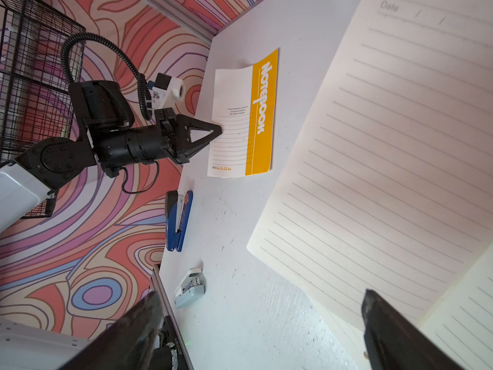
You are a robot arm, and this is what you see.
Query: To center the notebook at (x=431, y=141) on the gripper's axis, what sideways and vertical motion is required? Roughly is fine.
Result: Shift 10 centimetres to the right and 5 centimetres up.
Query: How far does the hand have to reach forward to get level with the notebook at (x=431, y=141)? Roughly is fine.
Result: Something like 6 centimetres.
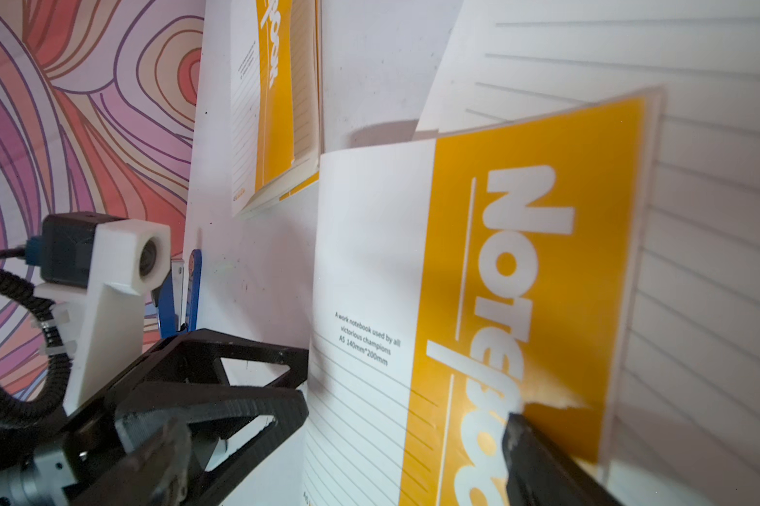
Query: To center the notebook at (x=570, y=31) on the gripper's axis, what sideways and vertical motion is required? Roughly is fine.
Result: Shift 6 centimetres to the right and 10 centimetres up.
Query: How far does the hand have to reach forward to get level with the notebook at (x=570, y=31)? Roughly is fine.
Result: Something like 5 centimetres.
